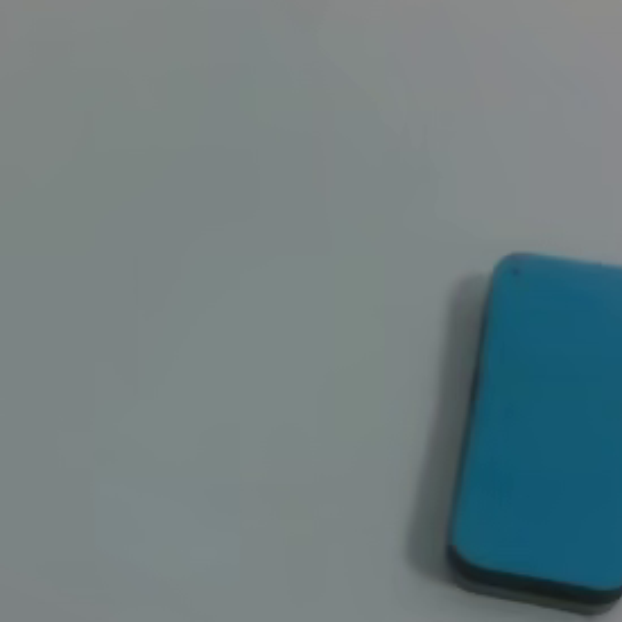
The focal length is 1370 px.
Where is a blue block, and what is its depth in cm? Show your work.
Position in the image: (543, 516)
Opposite edges: (535, 598), (583, 262)
Size in pixels = sqrt((583 - 535)^2 + (598 - 262)^2) = 339 px
Real size: about 10.2 cm
Distance from the camera = focal length * real size / size in pixels = 1370 * 10.2 / 339 = 41.2 cm
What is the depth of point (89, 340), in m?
0.41
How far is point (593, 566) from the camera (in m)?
0.37
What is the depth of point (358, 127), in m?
0.44
